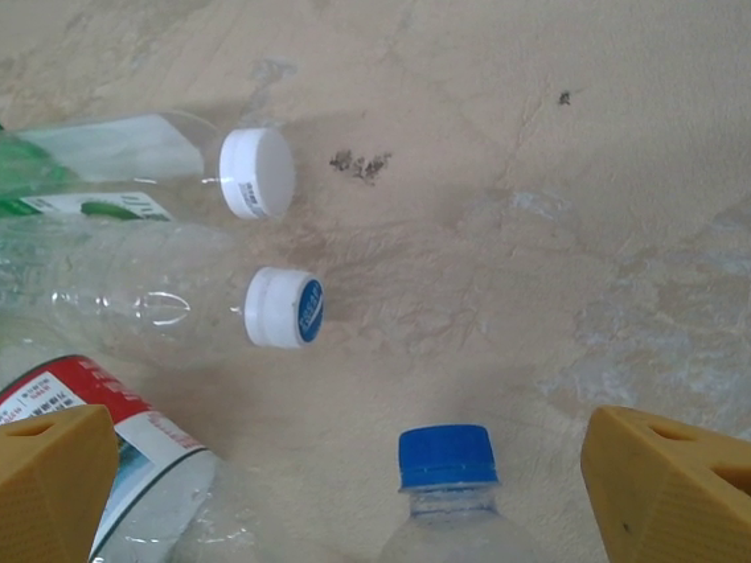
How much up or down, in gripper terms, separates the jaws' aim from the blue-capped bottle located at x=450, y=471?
Down 58 mm.
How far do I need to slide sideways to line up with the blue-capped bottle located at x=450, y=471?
Right 30 mm.
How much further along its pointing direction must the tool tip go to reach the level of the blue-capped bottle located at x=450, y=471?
Approximately 39 mm.
